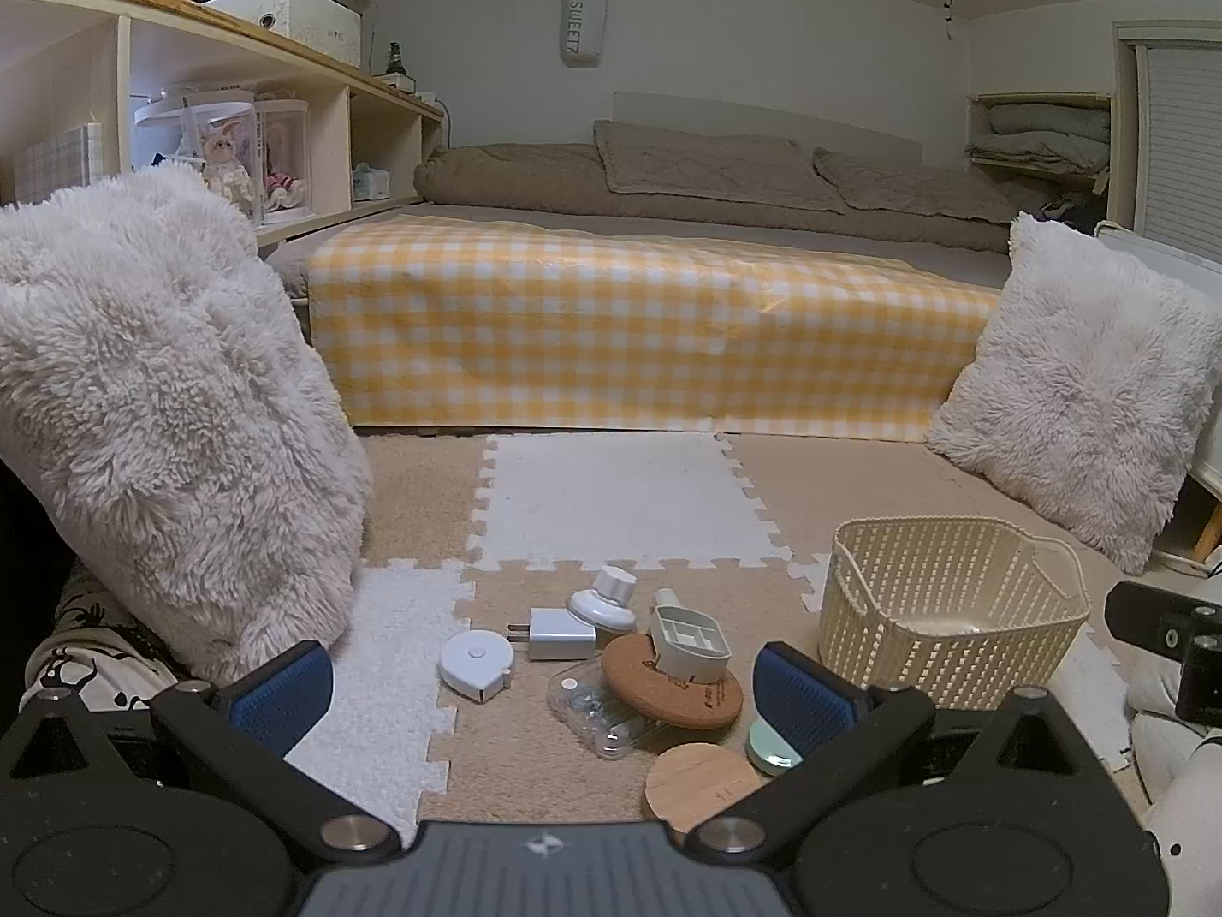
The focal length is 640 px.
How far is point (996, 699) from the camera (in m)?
0.330
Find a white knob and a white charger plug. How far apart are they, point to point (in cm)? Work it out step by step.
White knob: at (613, 582), depth ≈ 45.3 cm
White charger plug: at (555, 636), depth ≈ 43.6 cm
Offset across the image ≈ 5.4 cm
Depth offset = 45.3 - 43.6 = 1.7 cm
Total distance = √(offset across the image² + depth offset²) = √(5.4² + 1.7²) = 5.7 cm
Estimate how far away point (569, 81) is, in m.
1.775
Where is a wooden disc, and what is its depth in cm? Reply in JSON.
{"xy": [694, 705], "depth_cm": 36.8}
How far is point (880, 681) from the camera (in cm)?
33.4
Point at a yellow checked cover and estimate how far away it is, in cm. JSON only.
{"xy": [437, 319], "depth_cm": 72.4}
